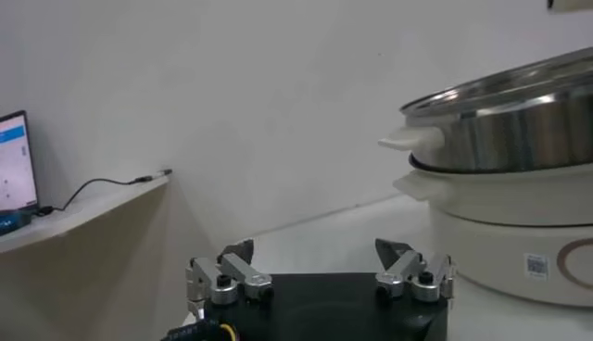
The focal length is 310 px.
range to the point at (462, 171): 303 mm.
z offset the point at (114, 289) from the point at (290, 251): 206 mm.
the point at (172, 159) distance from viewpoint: 724 mm.
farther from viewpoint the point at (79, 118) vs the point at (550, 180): The point at (79, 118).
